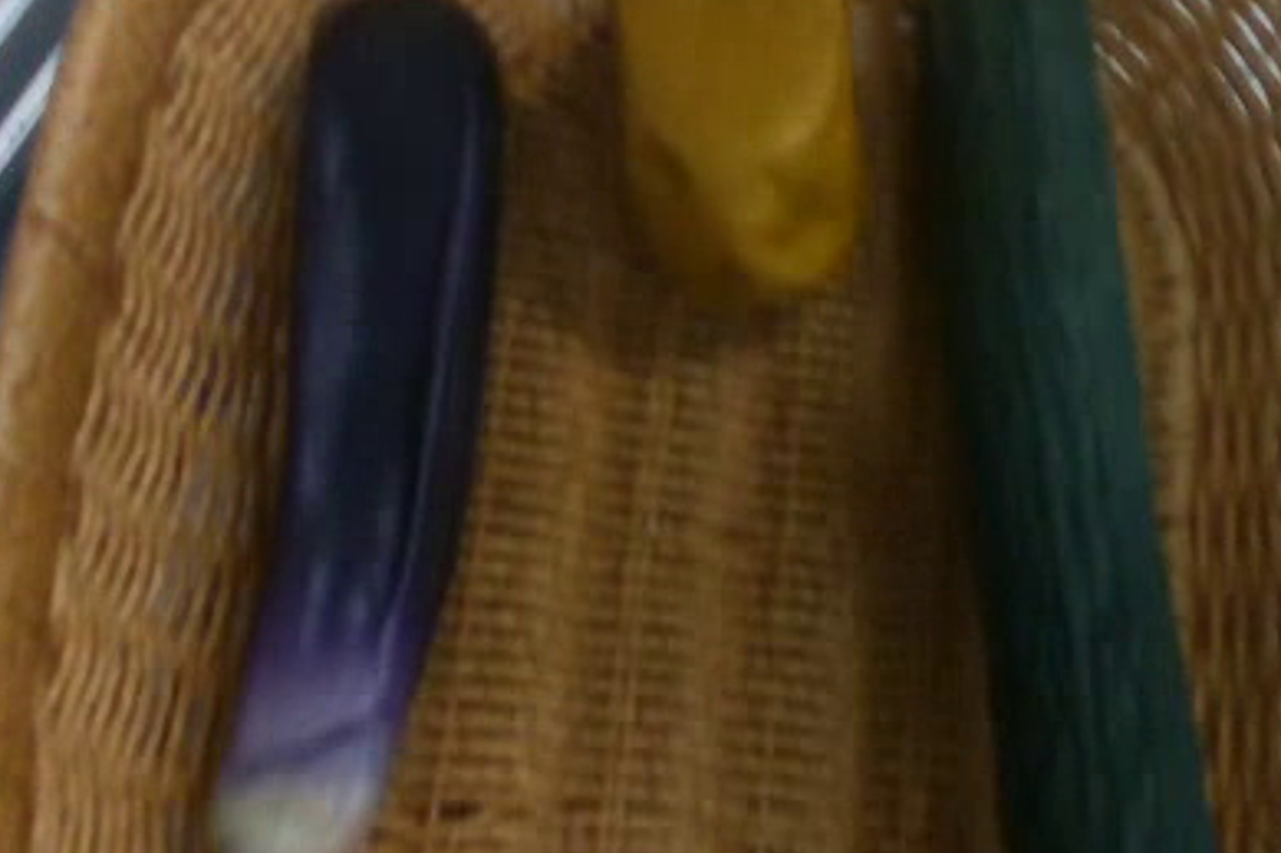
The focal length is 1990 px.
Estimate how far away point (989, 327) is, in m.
0.375
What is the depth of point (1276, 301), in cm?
41.6
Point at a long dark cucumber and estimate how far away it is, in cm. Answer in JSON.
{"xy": [1075, 574], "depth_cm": 34.8}
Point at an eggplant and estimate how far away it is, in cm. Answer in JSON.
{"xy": [367, 413], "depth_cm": 37.2}
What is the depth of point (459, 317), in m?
0.385
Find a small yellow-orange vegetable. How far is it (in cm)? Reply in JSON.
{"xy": [735, 83], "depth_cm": 37.8}
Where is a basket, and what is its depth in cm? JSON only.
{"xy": [676, 742], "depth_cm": 38.8}
